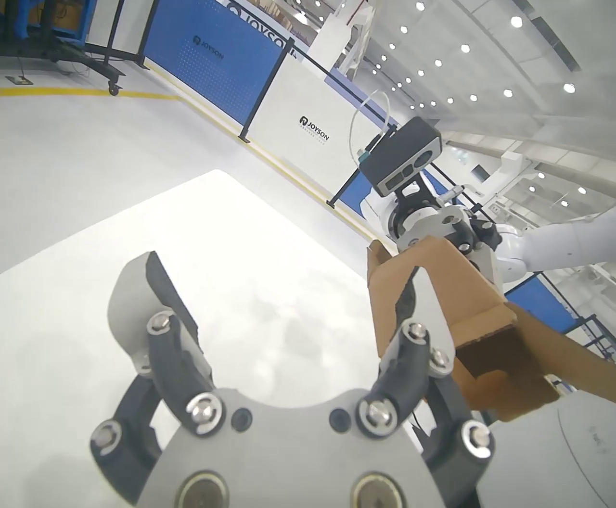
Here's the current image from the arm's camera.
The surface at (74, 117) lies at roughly 1.34 m from the camera.
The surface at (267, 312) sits 0.39 m from the camera.
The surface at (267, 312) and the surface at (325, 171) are 2.91 m apart.
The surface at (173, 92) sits 2.69 m from the camera.
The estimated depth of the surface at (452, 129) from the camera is 5.45 m.
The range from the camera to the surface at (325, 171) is 2.99 m.
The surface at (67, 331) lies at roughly 0.21 m from the camera.
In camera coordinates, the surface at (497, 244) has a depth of 0.19 m.
